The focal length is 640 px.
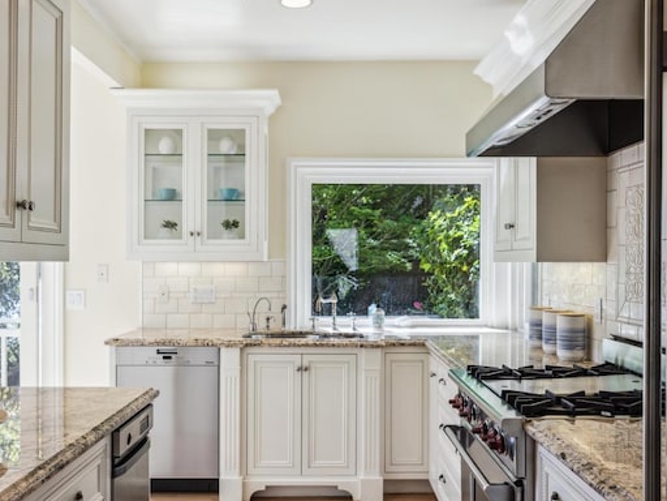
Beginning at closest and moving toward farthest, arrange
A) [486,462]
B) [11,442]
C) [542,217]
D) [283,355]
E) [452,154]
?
[11,442] < [486,462] < [542,217] < [283,355] < [452,154]

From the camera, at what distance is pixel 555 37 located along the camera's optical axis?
9.09 ft

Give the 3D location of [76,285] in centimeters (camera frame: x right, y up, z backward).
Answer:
(-174, -23, -431)

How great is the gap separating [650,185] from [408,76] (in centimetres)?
372

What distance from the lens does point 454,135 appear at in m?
4.30

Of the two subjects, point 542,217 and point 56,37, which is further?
point 542,217

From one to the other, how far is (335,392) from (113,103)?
241cm

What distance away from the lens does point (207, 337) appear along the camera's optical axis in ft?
12.2

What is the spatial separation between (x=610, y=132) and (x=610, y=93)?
54.9 inches

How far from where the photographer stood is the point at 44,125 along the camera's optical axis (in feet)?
6.83

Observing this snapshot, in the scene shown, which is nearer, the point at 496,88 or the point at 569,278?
the point at 569,278

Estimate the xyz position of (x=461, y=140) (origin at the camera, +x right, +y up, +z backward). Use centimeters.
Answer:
(86, 74, -428)

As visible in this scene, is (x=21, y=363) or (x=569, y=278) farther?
(x=21, y=363)

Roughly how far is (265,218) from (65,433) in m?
2.47

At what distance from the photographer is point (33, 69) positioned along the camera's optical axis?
6.59 feet

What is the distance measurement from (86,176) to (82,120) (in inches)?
15.0

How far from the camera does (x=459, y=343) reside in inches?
136

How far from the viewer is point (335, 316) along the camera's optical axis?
4249 mm

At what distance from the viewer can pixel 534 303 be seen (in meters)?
3.89

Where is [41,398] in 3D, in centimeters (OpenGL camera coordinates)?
(-98, -49, -212)

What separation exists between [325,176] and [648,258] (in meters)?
3.65

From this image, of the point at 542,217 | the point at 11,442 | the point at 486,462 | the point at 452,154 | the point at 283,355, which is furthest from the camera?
the point at 452,154

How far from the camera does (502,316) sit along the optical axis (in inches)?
170
